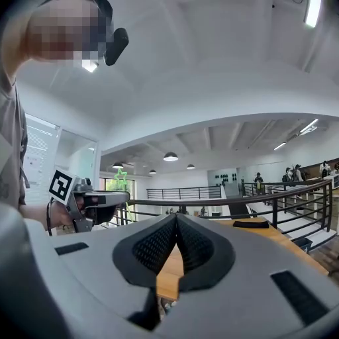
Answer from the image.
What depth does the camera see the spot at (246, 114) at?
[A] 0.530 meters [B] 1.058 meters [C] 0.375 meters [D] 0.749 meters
[B] 1.058 meters
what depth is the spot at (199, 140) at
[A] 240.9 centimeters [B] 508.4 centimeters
[B] 508.4 centimeters
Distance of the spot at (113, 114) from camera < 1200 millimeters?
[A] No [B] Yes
[A] No
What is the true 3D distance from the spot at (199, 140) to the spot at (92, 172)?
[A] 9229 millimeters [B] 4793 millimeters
[B] 4793 millimeters
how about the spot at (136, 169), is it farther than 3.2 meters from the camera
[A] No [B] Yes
[B] Yes
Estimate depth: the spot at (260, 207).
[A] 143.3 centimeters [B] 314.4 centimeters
[B] 314.4 centimeters
